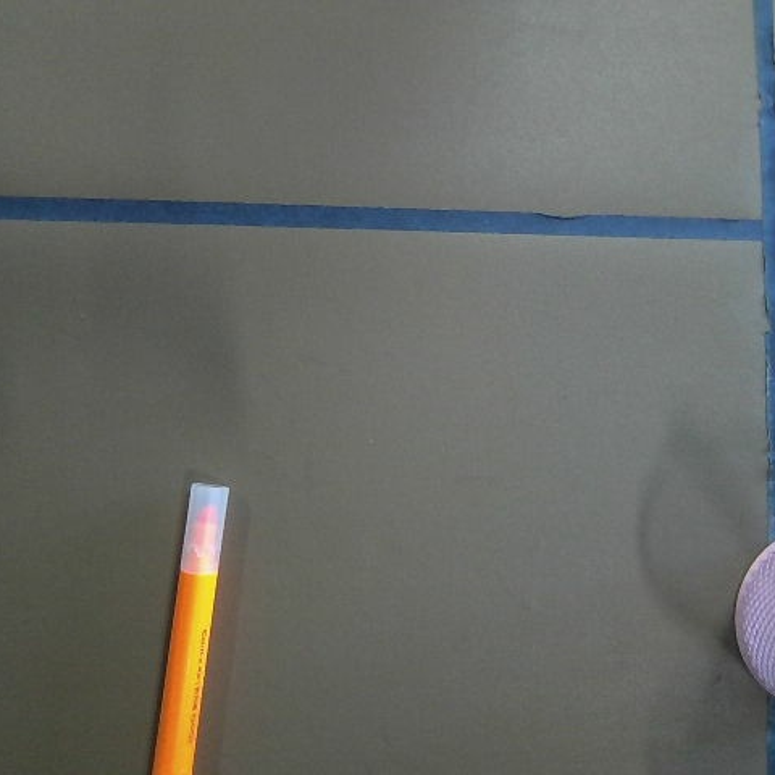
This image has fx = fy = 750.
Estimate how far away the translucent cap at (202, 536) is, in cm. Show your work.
Actual size ≈ 3.7 cm
Edges: (198, 574), (210, 484)
Size in pixels = √((210 - 198)² + (574 - 484)²) = 91 px
Depth = focal length × actual size / size in pixels = 750 × 3.7 / 91 = 30.5 cm
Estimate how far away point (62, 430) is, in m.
0.315
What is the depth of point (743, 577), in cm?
34.0
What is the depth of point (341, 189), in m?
0.331
